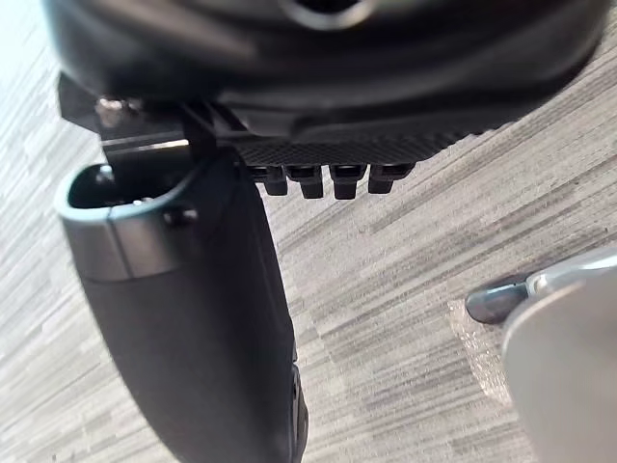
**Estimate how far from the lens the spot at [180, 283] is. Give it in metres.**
0.043 m

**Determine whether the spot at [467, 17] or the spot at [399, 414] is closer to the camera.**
the spot at [467, 17]

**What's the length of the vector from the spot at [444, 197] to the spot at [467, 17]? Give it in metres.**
0.590 m

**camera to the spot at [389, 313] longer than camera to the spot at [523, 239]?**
yep

